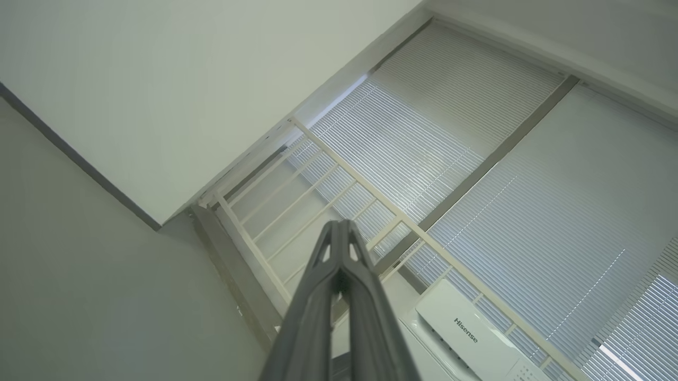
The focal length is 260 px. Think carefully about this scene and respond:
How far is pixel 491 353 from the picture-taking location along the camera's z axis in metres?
0.469

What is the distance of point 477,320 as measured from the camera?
499mm
